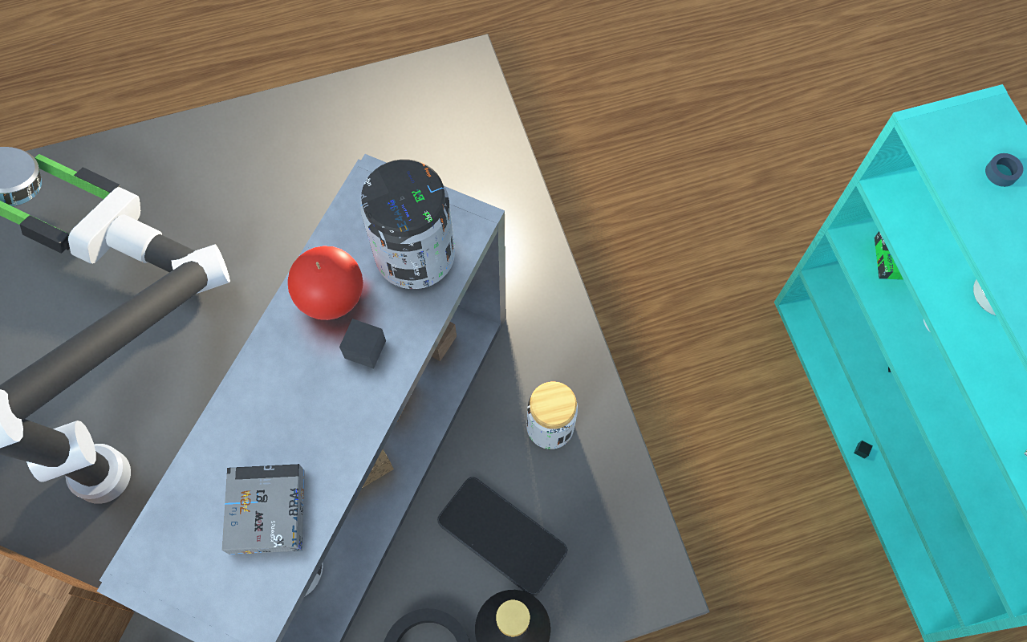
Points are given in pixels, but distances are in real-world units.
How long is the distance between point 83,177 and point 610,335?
1.214m

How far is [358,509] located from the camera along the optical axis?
1.155m

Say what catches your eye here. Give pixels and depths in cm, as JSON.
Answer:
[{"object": "block", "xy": [363, 343], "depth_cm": 91.0}, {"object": "jar", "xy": [408, 223], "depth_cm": 85.5}]

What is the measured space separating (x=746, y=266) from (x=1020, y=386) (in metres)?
0.790

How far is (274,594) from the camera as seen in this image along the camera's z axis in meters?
0.849

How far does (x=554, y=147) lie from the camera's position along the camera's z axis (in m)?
2.349

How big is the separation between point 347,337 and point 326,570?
1.182 feet

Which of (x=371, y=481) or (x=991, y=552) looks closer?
(x=371, y=481)

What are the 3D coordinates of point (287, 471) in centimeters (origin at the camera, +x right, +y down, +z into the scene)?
(-20.8, 13.9, 86.6)

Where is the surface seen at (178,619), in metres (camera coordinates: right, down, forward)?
(-0.299, 0.266, 0.840)

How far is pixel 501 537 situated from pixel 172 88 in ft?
5.752

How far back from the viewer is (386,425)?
91.1cm

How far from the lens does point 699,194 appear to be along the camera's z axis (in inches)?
90.42

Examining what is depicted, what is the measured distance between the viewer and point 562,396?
44.30 inches

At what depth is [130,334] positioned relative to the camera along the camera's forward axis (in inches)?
42.13

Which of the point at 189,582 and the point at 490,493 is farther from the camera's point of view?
the point at 490,493

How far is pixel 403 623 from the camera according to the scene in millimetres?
1097

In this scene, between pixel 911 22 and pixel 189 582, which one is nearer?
pixel 189 582
